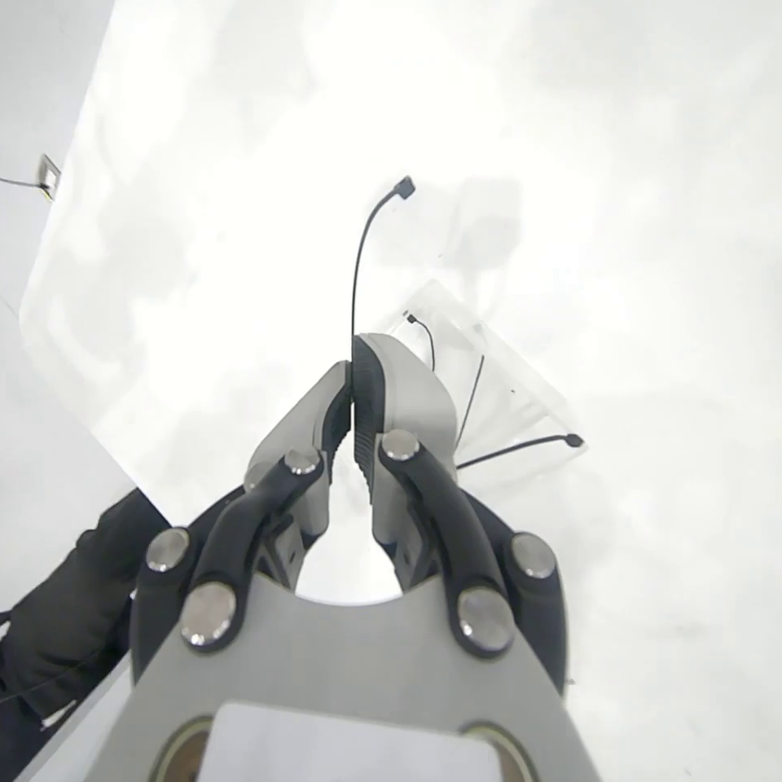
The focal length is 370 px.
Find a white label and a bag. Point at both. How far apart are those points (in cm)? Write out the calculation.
White label: at (339, 758), depth ≈ 4.2 cm
Bag: at (506, 386), depth ≈ 18.7 cm
Difference across the image ≈ 8.8 cm
Depth difference = 18.7 - 4.2 = 14.5 cm
Distance = sqrt(difference across the image^2 + depth difference^2) = sqrt(8.8^2 + 14.5^2) = 17.0 cm
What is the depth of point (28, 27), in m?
1.044
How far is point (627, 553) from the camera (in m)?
0.186
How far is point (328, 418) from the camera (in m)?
0.102
